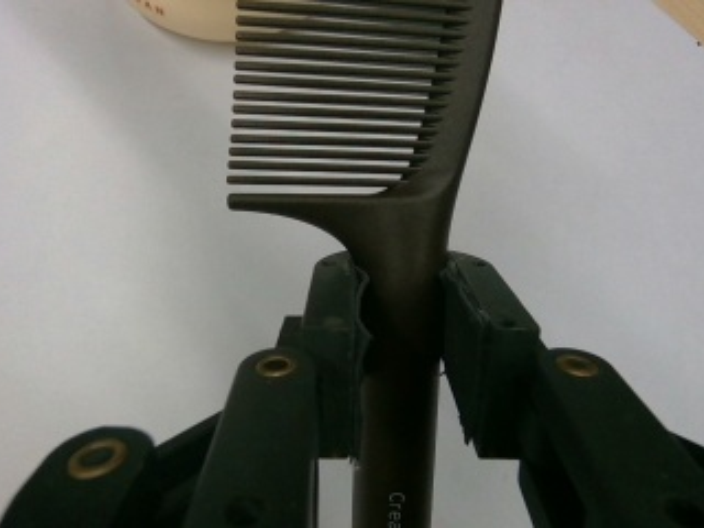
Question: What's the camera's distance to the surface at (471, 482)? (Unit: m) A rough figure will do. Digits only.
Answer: 0.17

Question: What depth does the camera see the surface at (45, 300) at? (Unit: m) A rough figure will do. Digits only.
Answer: 0.17

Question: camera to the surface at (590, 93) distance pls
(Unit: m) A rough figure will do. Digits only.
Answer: 0.22

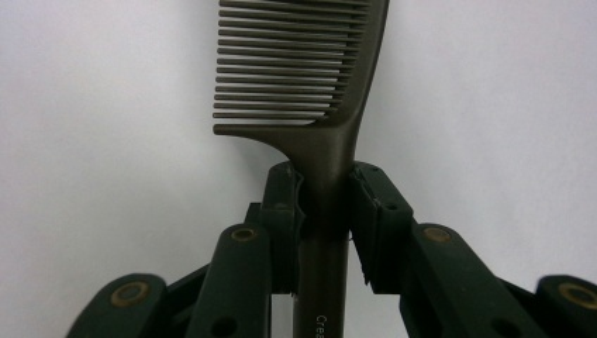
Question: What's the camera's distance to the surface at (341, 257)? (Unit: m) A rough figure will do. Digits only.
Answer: 0.09

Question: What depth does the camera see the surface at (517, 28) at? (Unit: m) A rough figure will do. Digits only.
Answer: 0.14

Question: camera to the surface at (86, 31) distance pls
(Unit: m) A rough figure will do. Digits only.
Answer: 0.10

